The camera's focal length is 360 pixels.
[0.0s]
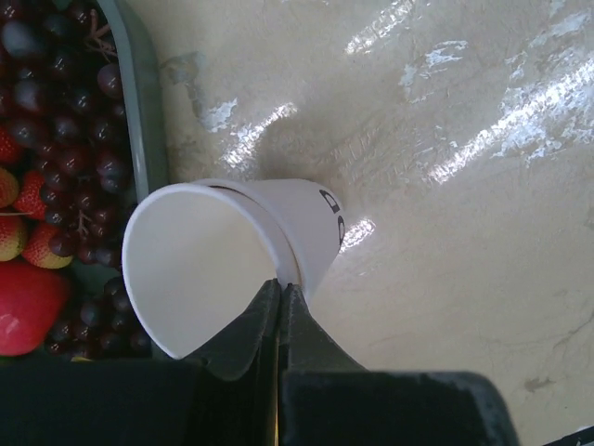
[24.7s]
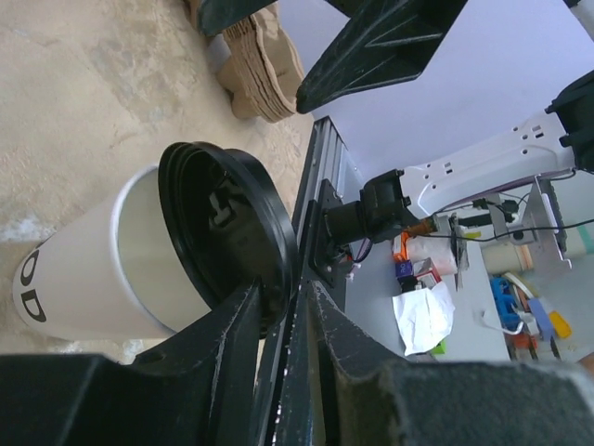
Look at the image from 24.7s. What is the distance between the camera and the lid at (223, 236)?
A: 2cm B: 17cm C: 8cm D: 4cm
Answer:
B
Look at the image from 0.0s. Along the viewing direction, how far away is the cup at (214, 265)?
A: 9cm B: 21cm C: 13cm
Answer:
B
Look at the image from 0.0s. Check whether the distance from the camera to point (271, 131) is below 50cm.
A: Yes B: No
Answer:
A
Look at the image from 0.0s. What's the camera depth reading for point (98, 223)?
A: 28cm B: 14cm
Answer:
A
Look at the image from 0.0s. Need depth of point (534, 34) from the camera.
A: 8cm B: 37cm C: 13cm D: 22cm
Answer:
D
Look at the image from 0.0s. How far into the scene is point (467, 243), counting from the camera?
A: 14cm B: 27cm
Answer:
B
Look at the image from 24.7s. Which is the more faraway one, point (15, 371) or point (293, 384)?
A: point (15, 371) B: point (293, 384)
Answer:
B
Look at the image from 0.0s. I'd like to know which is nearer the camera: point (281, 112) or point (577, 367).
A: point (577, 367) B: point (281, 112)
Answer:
B
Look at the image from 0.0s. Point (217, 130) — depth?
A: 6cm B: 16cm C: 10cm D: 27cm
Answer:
D
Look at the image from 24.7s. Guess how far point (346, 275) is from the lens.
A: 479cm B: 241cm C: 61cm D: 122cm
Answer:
C
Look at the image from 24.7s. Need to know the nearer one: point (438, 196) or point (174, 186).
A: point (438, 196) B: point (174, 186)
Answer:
B
